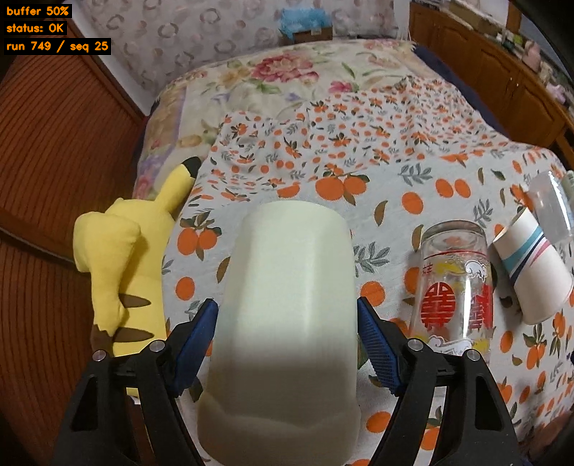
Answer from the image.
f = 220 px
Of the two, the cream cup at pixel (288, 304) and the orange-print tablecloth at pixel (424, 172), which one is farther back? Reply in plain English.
The orange-print tablecloth is deeper.
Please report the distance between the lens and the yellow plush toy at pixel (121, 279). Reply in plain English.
283 millimetres, roughly.
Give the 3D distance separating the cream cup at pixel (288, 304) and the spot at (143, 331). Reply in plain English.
323 millimetres or so.
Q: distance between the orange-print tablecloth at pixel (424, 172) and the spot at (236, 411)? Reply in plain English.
That's roughly 230 millimetres.
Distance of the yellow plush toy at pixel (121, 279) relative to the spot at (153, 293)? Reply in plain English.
That's roughly 64 millimetres.
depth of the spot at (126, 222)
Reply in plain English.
It's 294 millimetres away.
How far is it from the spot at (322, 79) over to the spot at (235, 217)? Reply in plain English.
Best guess: 760 millimetres.
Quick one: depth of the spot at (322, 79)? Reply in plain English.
It's roughly 646 millimetres from the lens.
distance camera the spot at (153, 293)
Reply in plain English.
325 millimetres.
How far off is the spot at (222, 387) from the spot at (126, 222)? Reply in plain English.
336 millimetres or so.
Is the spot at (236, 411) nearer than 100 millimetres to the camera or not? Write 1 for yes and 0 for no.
1
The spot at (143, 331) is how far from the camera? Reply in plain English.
Approximately 281 millimetres.
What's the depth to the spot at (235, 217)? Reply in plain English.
Looks like 194 millimetres.
